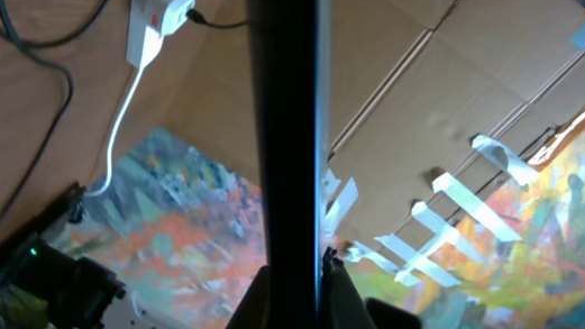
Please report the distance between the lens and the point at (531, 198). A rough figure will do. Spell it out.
One hundred one centimetres
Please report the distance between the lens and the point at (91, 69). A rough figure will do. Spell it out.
Forty-three centimetres
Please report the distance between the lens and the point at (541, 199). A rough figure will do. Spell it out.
One hundred one centimetres
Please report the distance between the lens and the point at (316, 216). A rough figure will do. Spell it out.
Six centimetres
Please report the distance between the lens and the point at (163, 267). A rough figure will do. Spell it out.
One hundred thirty-one centimetres
